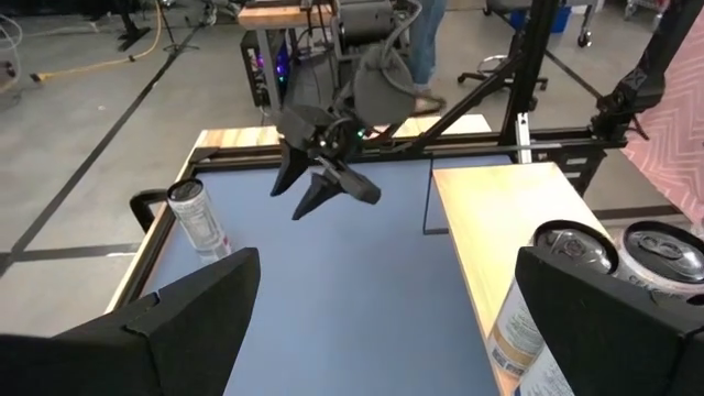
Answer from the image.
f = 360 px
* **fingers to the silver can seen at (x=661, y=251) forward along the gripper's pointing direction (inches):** 5.2
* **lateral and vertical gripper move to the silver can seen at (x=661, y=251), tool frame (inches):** right: 8.3; down: 2.6
